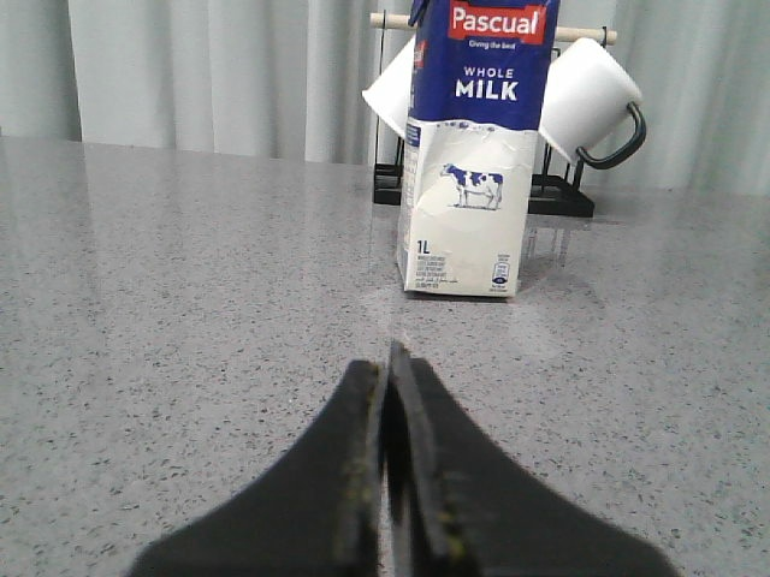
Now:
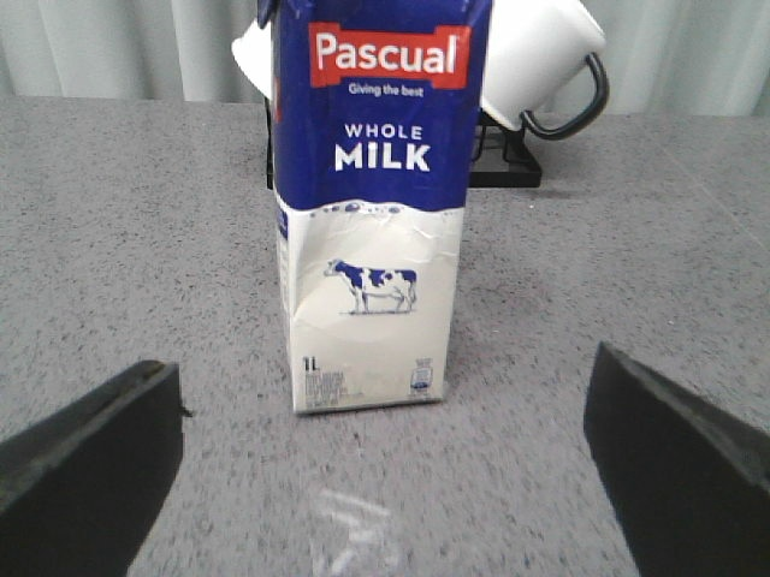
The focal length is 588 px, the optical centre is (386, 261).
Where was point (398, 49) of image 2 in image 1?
[502, 19]
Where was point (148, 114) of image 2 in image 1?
[277, 165]
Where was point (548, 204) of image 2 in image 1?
[599, 226]
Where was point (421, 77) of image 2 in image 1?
[515, 36]
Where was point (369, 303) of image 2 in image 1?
[469, 199]
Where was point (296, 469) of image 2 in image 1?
[408, 318]
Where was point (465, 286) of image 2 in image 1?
[531, 257]
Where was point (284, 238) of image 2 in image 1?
[415, 147]
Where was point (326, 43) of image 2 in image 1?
[459, 14]
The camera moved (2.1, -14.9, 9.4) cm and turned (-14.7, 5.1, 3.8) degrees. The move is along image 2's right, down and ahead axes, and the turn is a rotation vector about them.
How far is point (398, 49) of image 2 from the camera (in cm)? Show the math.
Same point in image 1: (502, 19)
Lens distortion: small
Without the rotation = (502, 19) rotated by (14.7, -5.1, -3.8) degrees = (438, -185)
Parallax in y = -185 - 49 = -234 px
Pixels from centre = -185 - 261 = -446 px
Depth = (focal length * move down - pixels from centre * move ahead) / parallax = (588 * (-14.9) - (-446) * 9.4) / (-234) = (-8761.2 - (-4192.4)) / (-234) = -4568.8 / (-234) = 19.5 cm
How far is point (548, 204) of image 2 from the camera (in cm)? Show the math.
Same point in image 1: (599, 226)
Lens distortion: small
Without the rotation = (599, 226) rotated by (14.7, -5.1, -3.8) degrees = (543, 59)
Parallax in y = 59 - 204 = -145 px
Pixels from centre = 59 - 261 = -202 px
Depth = (focal length * move down - pixels from centre * move ahead) / parallax = (588 * (-14.9) - (-202) * 9.4) / (-145) = (-8761.2 - (-1898.8)) / (-145) = -6862.4 / (-145) = 47.3 cm
